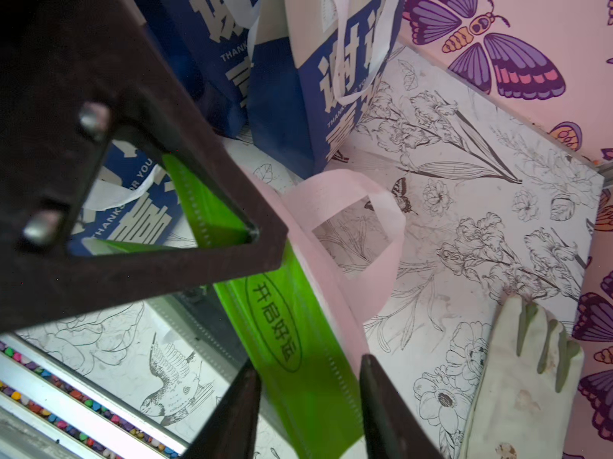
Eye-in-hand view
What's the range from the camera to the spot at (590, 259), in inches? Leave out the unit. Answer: 19.5
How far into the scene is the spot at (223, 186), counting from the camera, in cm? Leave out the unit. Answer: 6.9
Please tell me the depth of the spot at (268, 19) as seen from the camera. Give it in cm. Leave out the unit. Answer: 21.2
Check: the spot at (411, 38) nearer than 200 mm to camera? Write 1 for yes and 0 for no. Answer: 0
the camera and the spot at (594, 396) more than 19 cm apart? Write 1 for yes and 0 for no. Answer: 1
